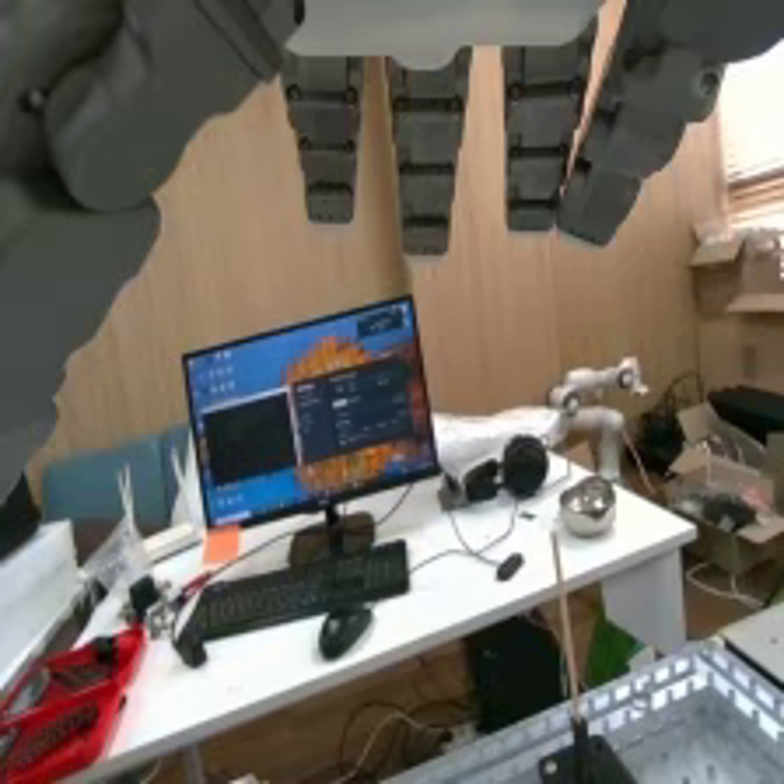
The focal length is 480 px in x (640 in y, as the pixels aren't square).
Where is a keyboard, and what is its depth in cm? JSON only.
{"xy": [225, 607], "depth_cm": 96.0}
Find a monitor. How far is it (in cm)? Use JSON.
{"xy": [330, 411], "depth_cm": 111.7}
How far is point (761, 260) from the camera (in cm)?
276.3
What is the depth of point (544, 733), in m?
0.48
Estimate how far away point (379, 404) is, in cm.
112.1
